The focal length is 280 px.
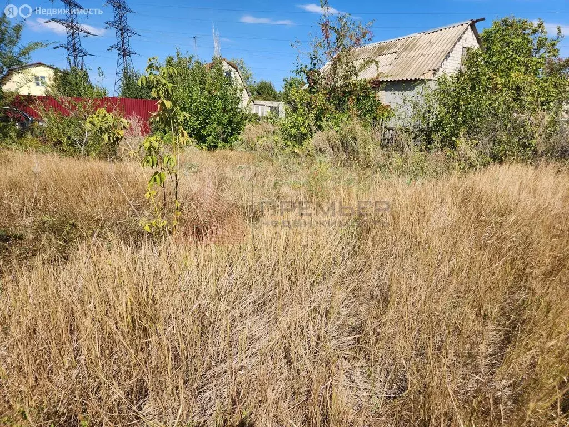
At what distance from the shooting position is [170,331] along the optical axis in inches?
58.7

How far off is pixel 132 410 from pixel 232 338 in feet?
1.83

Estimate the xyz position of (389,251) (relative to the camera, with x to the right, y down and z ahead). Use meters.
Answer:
(0.94, 0.34, 2.52)

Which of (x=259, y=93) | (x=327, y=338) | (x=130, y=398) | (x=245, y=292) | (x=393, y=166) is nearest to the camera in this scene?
(x=130, y=398)

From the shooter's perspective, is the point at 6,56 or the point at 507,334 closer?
the point at 507,334

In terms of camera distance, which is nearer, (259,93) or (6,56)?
(6,56)

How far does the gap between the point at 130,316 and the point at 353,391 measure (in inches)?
48.9

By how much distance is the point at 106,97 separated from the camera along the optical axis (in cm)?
1065

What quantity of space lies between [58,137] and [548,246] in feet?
30.1

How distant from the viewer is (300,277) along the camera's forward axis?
82.2 inches

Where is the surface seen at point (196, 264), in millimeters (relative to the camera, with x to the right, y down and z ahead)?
(-630, 370, 2018)

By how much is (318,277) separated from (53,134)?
786 cm

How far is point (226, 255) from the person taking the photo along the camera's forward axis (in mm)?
2262

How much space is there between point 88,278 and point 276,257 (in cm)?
125

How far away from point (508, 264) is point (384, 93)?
16234 mm

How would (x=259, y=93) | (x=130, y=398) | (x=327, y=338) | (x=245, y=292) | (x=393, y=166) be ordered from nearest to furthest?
1. (x=130, y=398)
2. (x=327, y=338)
3. (x=245, y=292)
4. (x=393, y=166)
5. (x=259, y=93)

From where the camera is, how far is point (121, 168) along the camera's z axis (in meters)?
4.37

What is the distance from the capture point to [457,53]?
1508cm

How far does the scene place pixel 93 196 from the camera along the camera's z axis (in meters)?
3.29

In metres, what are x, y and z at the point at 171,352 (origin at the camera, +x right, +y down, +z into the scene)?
(-0.56, 0.69, 1.40)

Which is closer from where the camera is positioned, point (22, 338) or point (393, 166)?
point (22, 338)

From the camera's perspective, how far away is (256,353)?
155 centimetres

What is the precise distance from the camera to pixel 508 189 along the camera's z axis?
3.58 metres
